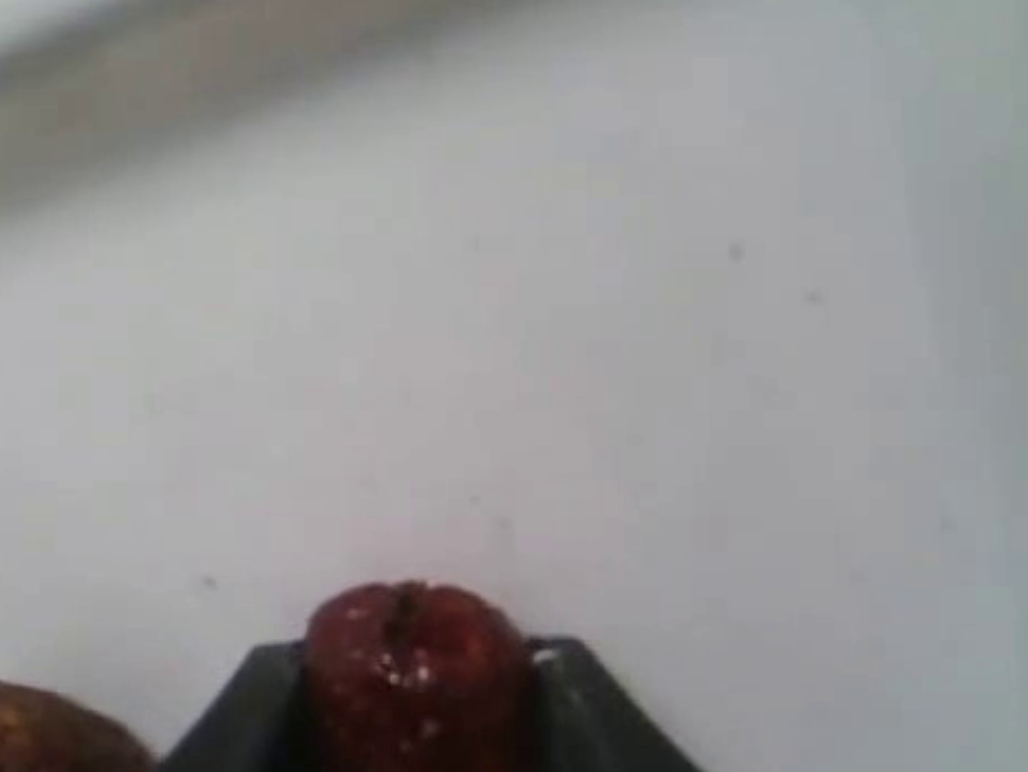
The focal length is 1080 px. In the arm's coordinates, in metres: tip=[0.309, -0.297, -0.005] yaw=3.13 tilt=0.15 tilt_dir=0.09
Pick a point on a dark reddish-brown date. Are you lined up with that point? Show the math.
Dark reddish-brown date: at (418, 669)
Going straight down, the gripper lands at: (421, 720)
Offset right in the picture ≈ 0.002 m
Offset up in the picture ≈ 0.014 m
Picture right, in the arm's axes = (cos(yaw), sin(yaw)) = (cos(3.13), sin(3.13)) = (-1.000, 0.012)
Picture up, in the arm's axes = (-sin(yaw), cos(yaw)) = (-0.012, -1.000)
Move = offset right * picture right + offset up * picture up = 0.002 * (-1.000, 0.012) + 0.014 * (-0.012, -1.000) = (-0.002, -0.014) m
Goal = tip + move = (0.309, -0.297) + (-0.002, -0.014) = (0.307, -0.311) m
Length of the move = sqrt((-0.002)^2 + (-0.014)^2) = 0.014 m
Lined up (within 0.02 m)? 0.014 < 0.02, so yes
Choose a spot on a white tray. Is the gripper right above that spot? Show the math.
White tray: at (654, 298)
Going straight down, the gripper lands at: (421, 720)
Offset right in the picture ≈ 0.021 m
Offset up in the picture ≈ 0.047 m
Picture right, in the arm's axes = (cos(yaw), sin(yaw)) = (cos(3.13), sin(3.13)) = (-1.000, 0.012)
Picture up, in the arm's axes = (-sin(yaw), cos(yaw)) = (-0.012, -1.000)
Move = offset right * picture right + offset up * picture up = 0.021 * (-1.000, 0.012) + 0.047 * (-0.012, -1.000) = (-0.022, -0.047) m
Goal = tip + move = (0.309, -0.297) + (-0.022, -0.047) = (0.287, -0.344) m
Length of the move = sqrt((-0.022)^2 + (-0.047)^2) = 0.052 m
Lined up (within 0.02 m)? 0.052 >= 0.02, so no
